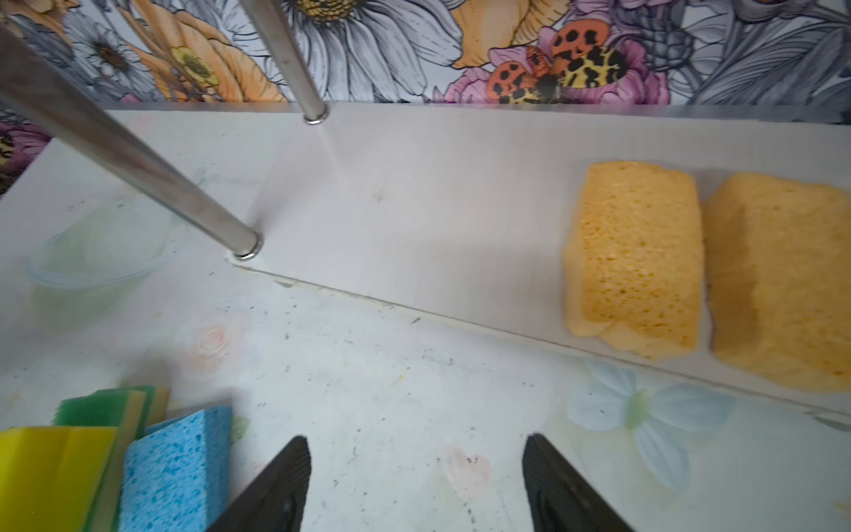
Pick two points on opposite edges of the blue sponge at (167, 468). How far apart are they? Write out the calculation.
Actual size ~ 8.8 cm
Edge pixels: (124, 467), (227, 471)
Size in pixels = sqrt((227 - 124)**2 + (471 - 467)**2) = 103 px
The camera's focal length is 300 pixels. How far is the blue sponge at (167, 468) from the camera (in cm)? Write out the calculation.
Depth = focal length * actual size / size in pixels = 300 * 8.8 / 103 = 25.6 cm
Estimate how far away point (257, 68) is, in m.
0.45
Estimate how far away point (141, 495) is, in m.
0.24
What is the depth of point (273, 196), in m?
0.29
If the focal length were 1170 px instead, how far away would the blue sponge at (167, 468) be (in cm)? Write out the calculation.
Depth = focal length * actual size / size in pixels = 1170 * 8.8 / 103 = 100.0 cm
